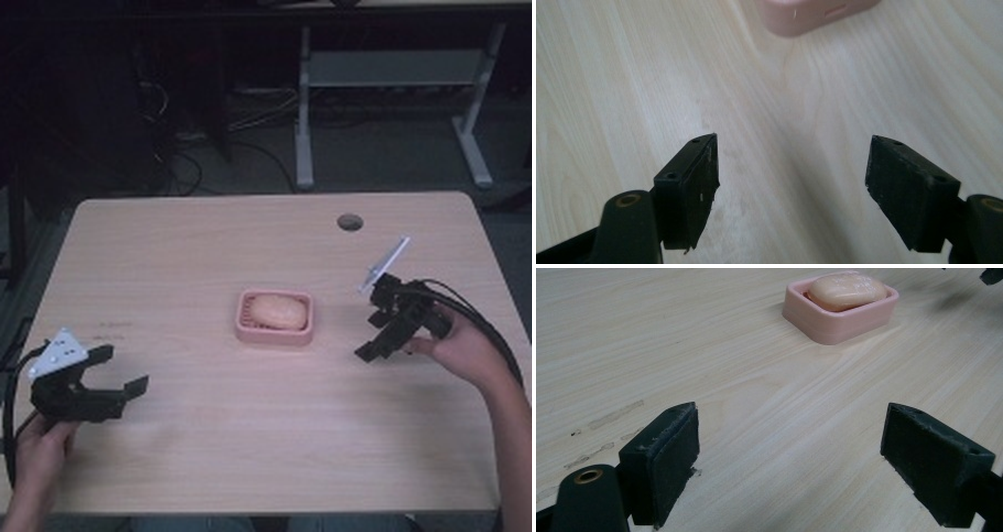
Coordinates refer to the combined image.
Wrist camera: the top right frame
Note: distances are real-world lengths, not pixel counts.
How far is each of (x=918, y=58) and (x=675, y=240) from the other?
0.163m

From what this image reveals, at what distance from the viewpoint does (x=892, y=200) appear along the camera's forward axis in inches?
3.03

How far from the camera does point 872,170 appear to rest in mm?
88

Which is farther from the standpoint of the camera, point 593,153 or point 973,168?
point 593,153

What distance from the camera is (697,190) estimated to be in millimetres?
71

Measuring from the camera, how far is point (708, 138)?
0.281 feet

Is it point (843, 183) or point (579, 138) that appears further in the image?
point (579, 138)

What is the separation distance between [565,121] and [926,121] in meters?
0.245

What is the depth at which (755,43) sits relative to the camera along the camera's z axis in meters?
0.163

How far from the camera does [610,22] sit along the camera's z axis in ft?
0.592

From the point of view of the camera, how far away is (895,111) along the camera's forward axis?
146 mm

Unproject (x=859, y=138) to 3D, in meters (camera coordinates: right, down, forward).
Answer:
(0.055, 0.004, 0.146)

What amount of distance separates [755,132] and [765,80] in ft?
0.115

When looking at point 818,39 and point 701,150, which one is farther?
point 818,39

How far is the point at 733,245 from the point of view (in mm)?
148

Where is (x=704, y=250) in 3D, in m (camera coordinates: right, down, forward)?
(-0.041, 0.075, 0.150)

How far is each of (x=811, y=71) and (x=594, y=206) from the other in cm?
17.3
